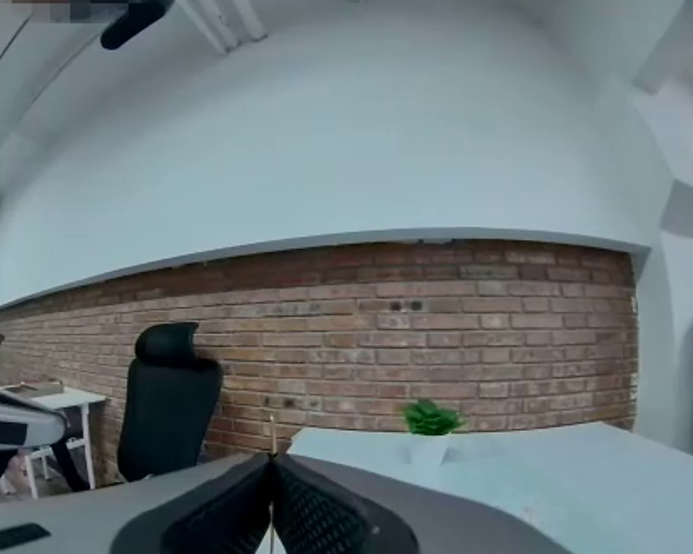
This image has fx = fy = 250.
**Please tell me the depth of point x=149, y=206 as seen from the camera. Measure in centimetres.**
Estimated at 95 cm.

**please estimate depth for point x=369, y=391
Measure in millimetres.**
826 mm.

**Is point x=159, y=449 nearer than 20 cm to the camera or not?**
No

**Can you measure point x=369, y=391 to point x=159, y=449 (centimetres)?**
~79 cm

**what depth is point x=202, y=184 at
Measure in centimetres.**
Depth: 94 cm.

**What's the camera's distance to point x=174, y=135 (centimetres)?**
About 105 cm.

